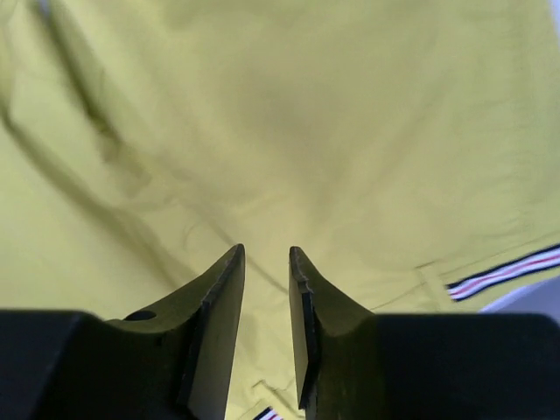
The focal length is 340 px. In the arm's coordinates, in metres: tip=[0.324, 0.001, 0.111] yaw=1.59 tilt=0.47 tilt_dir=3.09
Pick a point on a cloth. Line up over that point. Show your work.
Cloth: pixel (378, 135)
Spot straight below the gripper: (266, 179)
Offset right in the picture ≈ 0.076 m
Offset up in the picture ≈ 0.033 m
Picture right, in the arm's axes = (cos(yaw), sin(yaw)) = (cos(1.59), sin(1.59)) = (-0.019, 1.000)
Picture up, in the arm's axes = (-sin(yaw), cos(yaw)) = (-1.000, -0.019)
Move = offset right · picture right + offset up · picture up = 0.076 · (-0.019, 1.000) + 0.033 · (-1.000, -0.019) = (-0.034, 0.075) m
Goal = tip + move = (0.324, 0.001) + (-0.034, 0.075) = (0.290, 0.076) m
Distance to move = √((-0.034)² + 0.075²) = 0.082 m
Lined up before the move (within 0.02 m)? 0.082 ≥ 0.02, so no
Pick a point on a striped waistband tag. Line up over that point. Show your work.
Striped waistband tag: pixel (543, 260)
Spot straight below the gripper: (266, 179)
Offset right in the picture ≈ 0.226 m
Offset up in the picture ≈ -0.067 m
Picture right, in the arm's axes = (cos(yaw), sin(yaw)) = (cos(1.59), sin(1.59)) = (-0.019, 1.000)
Picture up, in the arm's axes = (-sin(yaw), cos(yaw)) = (-1.000, -0.019)
Move = offset right · picture right + offset up · picture up = 0.226 · (-0.019, 1.000) + (-0.067) · (-1.000, -0.019) = (0.063, 0.227) m
Goal = tip + move = (0.324, 0.001) + (0.063, 0.227) = (0.387, 0.228) m
Distance to move = √(0.063² + 0.227²) = 0.236 m
Lined up before the move (within 0.02 m)? 0.236 ≥ 0.02, so no
